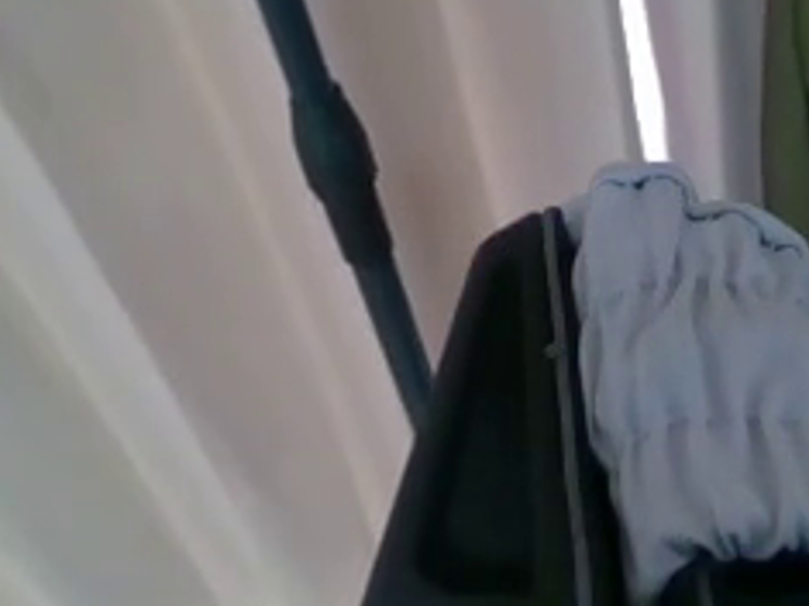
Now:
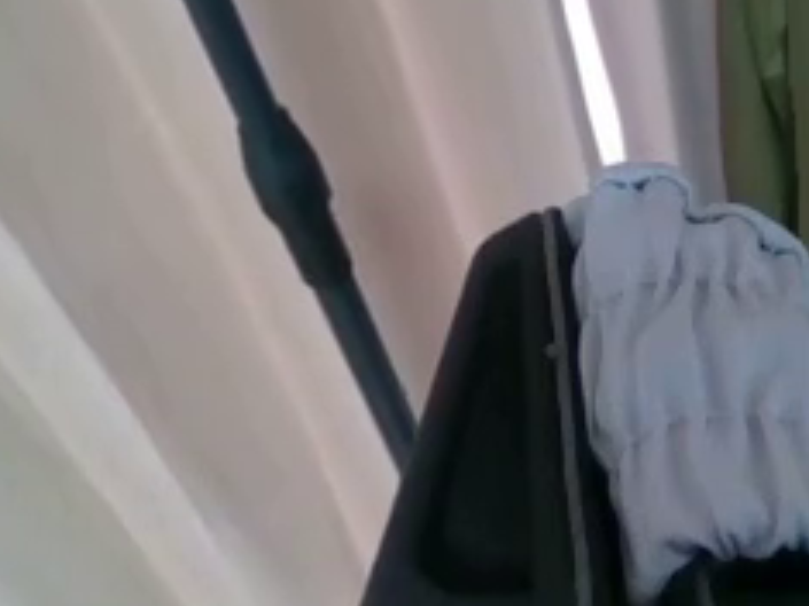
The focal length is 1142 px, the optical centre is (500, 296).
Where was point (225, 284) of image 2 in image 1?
[258, 249]
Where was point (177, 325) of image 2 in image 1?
[208, 287]
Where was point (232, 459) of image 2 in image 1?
[252, 423]
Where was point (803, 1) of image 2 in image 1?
out of view
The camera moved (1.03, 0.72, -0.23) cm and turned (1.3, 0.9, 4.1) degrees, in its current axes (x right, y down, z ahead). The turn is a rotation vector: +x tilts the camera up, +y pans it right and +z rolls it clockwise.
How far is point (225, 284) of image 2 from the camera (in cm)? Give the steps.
Match in image 1: (258, 249)
Lens distortion: small
Without the rotation = (258, 249) rotated by (-1.3, -0.9, -4.1) degrees = (238, 293)
Shift in x = 238 - 225 = 13 px
Pixels from centre = 238 - 500 = -262 px
Depth = (focal length * move right - pixels from centre * move ahead) / shift = (1142 * 1.03 - (-262) * (-0.23)) / 13 = (1176.26 - 60.26) / 13 = 1116 / 13 = 85.8 cm
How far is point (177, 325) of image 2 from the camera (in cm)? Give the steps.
Match in image 1: (208, 287)
Lens distortion: small
Without the rotation = (208, 287) rotated by (-1.3, -0.9, -4.1) degrees = (190, 335)
Shift in x = 190 - 177 = 13 px
Pixels from centre = 190 - 500 = -310 px
Depth = (focal length * move right - pixels from centre * move ahead) / shift = (1142 * 1.03 - (-310) * (-0.23)) / 13 = (1176.26 - 71.3) / 13 = 1104.96 / 13 = 85.0 cm
